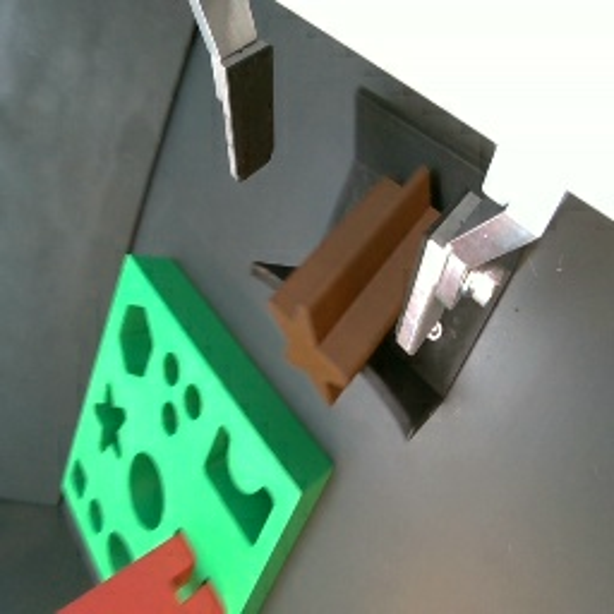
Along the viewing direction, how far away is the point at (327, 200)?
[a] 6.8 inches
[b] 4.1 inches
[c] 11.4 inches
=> c
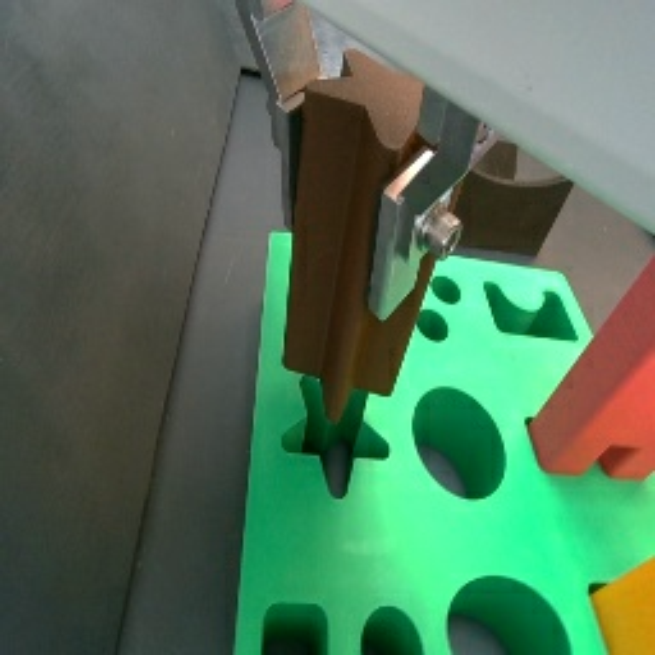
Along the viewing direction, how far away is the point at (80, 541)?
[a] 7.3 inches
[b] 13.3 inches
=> a
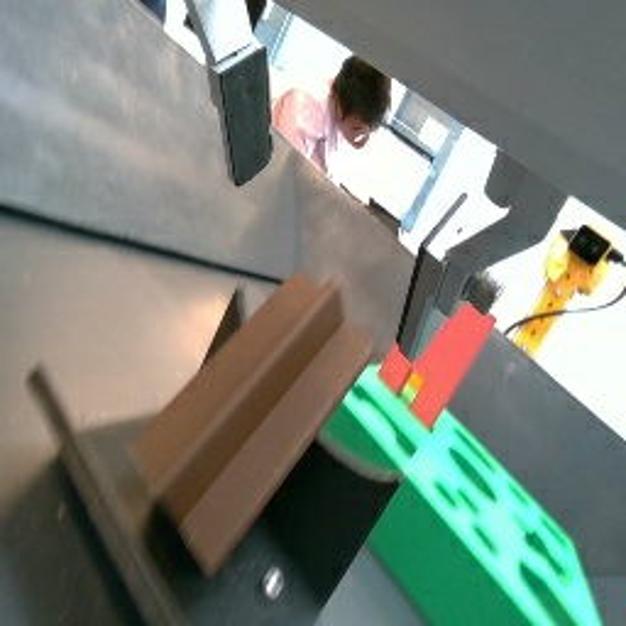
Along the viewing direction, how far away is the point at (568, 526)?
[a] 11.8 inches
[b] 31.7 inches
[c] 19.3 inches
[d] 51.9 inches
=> c
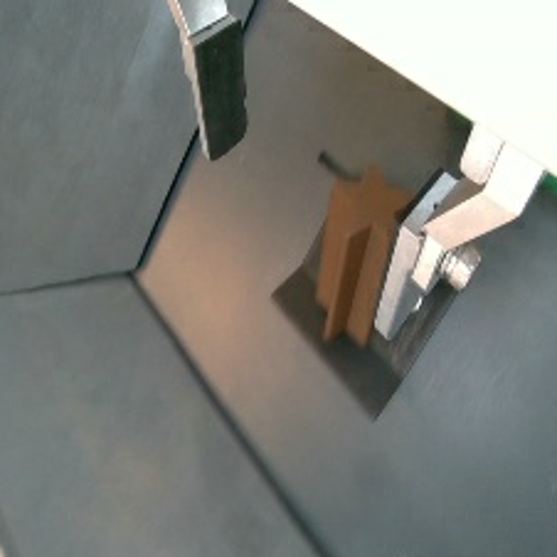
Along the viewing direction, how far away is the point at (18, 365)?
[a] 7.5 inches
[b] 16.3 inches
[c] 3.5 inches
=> b
